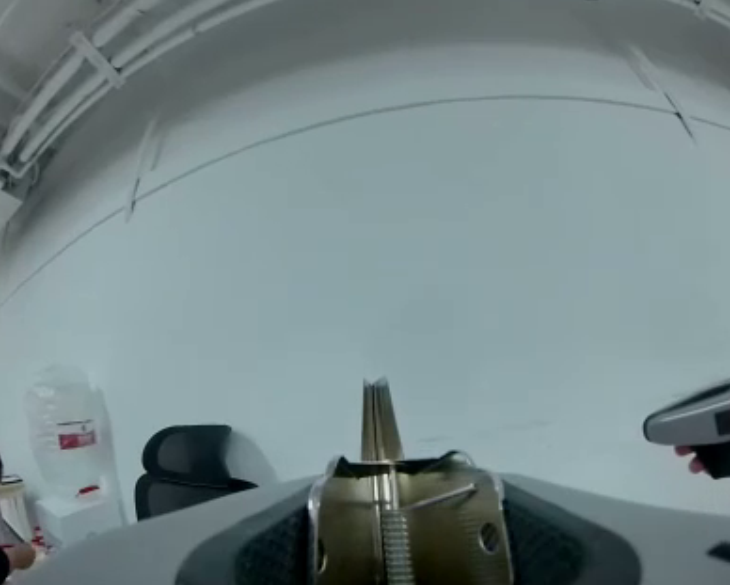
Report the depth value at pixel x=286, y=91. (Unit: centimetres) Answer: approximately 117.1 cm
What's the straight distance from pixel x=614, y=480 over to pixel x=286, y=91 in centimetres? Answer: approximately 185.9 cm
Is pixel x=422, y=222 nearer the camera than pixel x=277, y=147 is? Answer: yes
